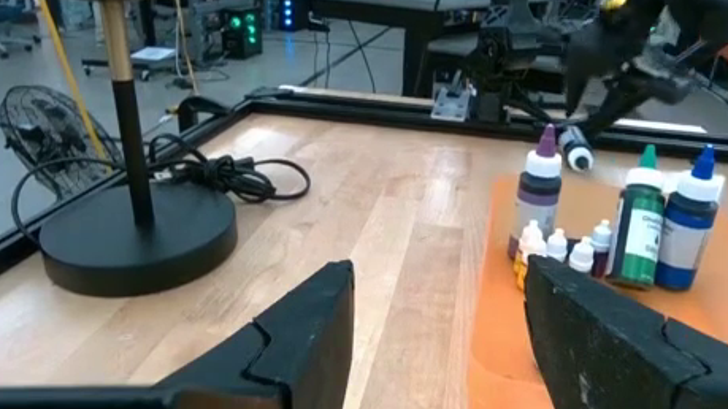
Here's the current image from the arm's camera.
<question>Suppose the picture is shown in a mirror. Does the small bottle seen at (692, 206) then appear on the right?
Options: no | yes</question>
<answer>no</answer>
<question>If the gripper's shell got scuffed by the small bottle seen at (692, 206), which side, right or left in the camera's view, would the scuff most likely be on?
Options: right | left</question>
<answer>right</answer>
